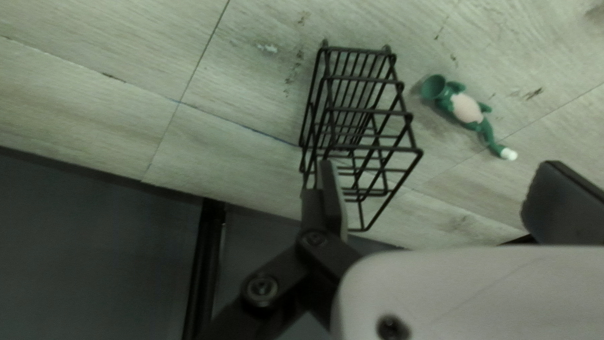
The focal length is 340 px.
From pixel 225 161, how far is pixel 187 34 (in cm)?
16.4

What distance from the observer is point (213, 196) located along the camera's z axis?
0.457m

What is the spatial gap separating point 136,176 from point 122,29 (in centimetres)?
21.0

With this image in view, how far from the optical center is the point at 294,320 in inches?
4.32

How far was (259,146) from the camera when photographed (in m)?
0.365

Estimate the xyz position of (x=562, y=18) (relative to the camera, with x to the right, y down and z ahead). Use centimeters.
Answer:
(18.9, -10.7, 24.3)

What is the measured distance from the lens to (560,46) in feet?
0.861

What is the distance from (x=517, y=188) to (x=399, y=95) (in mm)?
308

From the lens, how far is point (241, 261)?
518 mm

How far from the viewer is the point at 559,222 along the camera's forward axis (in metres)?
0.133

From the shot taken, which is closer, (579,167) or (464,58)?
(464,58)

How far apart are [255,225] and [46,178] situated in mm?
290

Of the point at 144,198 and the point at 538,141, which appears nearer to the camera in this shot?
the point at 538,141

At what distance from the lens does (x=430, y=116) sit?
0.329m

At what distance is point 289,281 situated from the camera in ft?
0.325

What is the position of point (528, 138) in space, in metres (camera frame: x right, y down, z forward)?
(0.243, -0.031, 0.360)

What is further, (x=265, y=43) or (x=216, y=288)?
(x=216, y=288)

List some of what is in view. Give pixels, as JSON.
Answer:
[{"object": "black wire basket", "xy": [402, 113]}]
